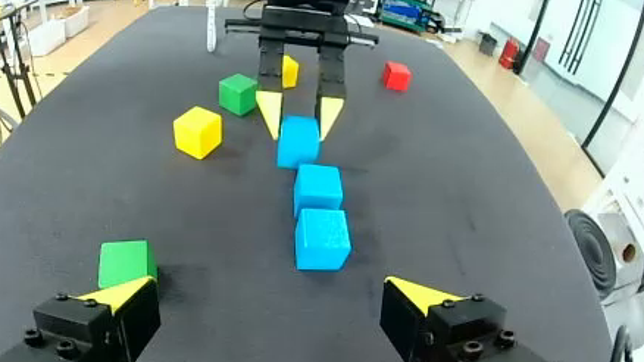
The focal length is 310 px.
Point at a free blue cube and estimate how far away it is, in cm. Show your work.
Position in the image: (299, 139)
Endpoints: (296, 167), (301, 117)
Size in pixels = sqrt((301 - 296)^2 + (167 - 117)^2) = 50 px
True size: about 4.0 cm
Depth = focal length * true size / size in pixels = 310 * 4.0 / 50 = 24.8 cm
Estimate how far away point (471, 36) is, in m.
3.880
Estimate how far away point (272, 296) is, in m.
0.185
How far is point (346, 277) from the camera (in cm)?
20.0
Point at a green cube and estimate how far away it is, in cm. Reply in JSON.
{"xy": [237, 89], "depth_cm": 30.2}
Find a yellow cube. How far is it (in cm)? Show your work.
Position in the image: (199, 128)
Endpoints: (174, 132), (221, 132)
Size in pixels = 221 - 174 = 47 px
True size: about 4.1 cm
Depth = focal length * true size / size in pixels = 310 * 4.1 / 47 = 27.0 cm
